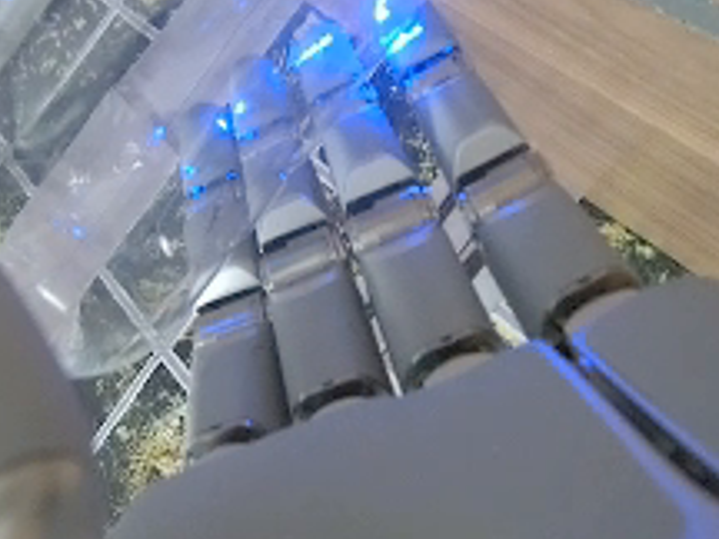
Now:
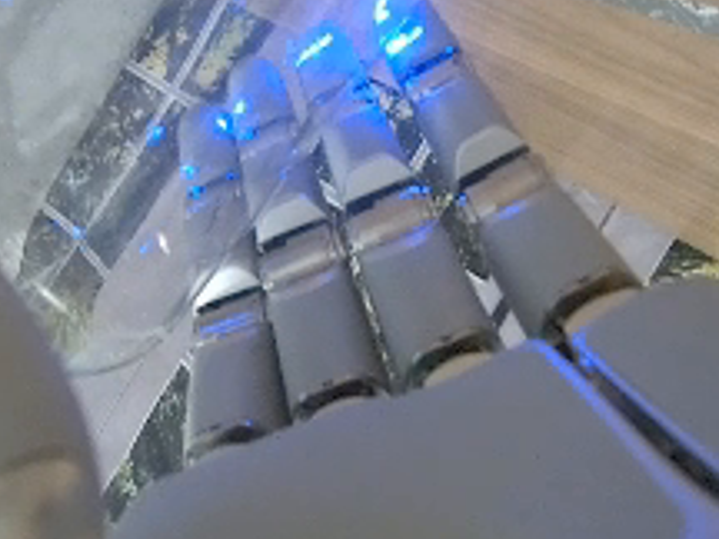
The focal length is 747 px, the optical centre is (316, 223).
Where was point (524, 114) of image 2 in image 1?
hidden
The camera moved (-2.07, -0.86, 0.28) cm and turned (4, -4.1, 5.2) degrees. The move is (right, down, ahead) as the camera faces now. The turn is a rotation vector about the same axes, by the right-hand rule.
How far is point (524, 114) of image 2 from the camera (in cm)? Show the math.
Same point in image 1: hidden, so can't triangulate
Estimated depth ≈ 48.9 cm
